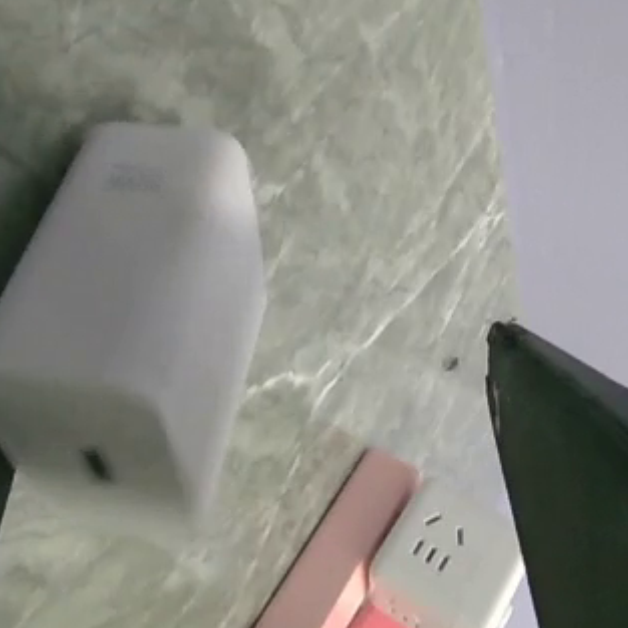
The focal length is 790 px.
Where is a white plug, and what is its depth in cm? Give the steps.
Position in the image: (448, 568)
Endpoints: (387, 538), (511, 608)
Size in the image = √((511 − 387)² + (608 − 538)²) = 142 px
Physical size ≈ 5.9 cm
Distance from the camera = focal length × physical size ÷ size in the image = 790 × 5.9 ÷ 142 = 32.8 cm
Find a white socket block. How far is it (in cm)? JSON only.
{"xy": [105, 368], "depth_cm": 10.6}
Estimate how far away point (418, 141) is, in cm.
29.9
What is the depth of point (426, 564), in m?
0.344
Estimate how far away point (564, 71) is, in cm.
31.7
